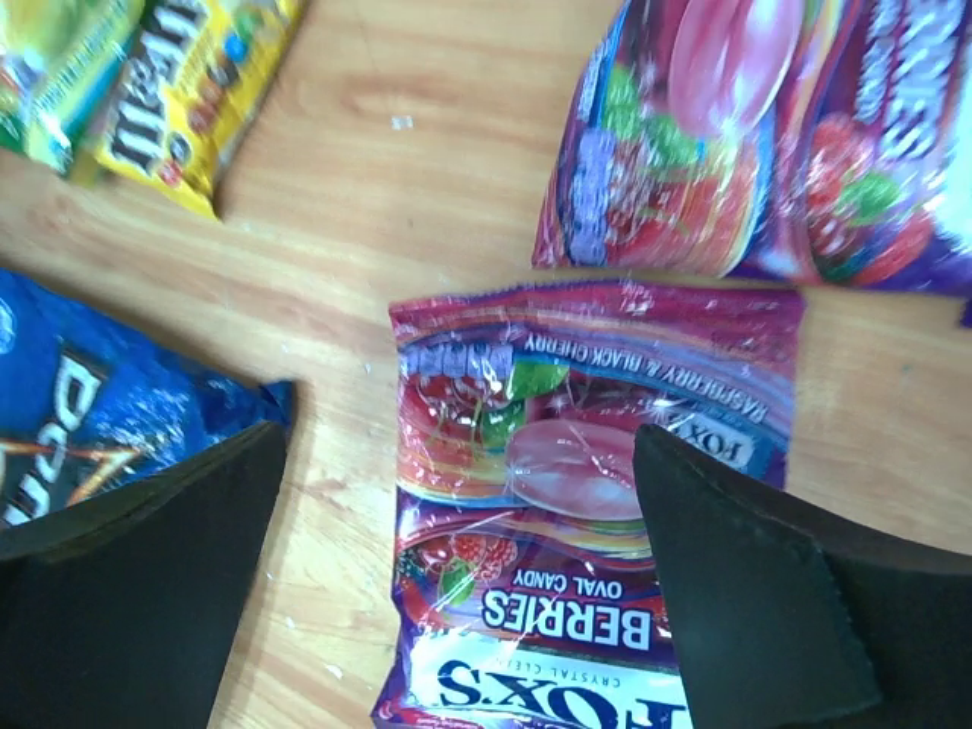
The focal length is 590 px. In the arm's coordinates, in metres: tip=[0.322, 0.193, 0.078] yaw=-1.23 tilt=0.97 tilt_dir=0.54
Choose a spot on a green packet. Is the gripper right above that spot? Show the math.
Green packet: pixel (66, 46)
Going straight down, the gripper lands at: (501, 430)
Offset right in the picture ≈ -0.191 m
Offset up in the picture ≈ 0.162 m
Picture right, in the arm's axes = (cos(yaw), sin(yaw)) = (cos(-1.23), sin(-1.23)) = (0.334, -0.942)
Picture up, in the arm's axes = (-sin(yaw), cos(yaw)) = (0.942, 0.334)
Move = offset right × picture right + offset up × picture up = -0.191 × (0.334, -0.942) + 0.162 × (0.942, 0.334) = (0.089, 0.234) m
New position = tip + move = (0.322, 0.193) + (0.089, 0.234) = (0.411, 0.427) m
Distance to move = √(0.089² + 0.234²) = 0.250 m
Lined up (within 0.02 m)? 0.250 ≥ 0.02, so no
